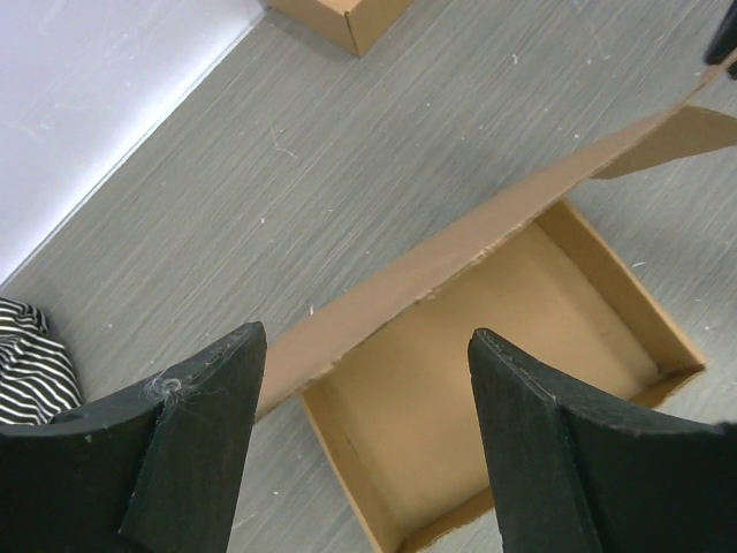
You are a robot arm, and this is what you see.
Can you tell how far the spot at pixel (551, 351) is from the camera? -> Approximately 378 millimeters
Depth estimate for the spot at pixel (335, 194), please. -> Approximately 471 millimeters
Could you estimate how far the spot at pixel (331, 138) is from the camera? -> Approximately 493 millimeters
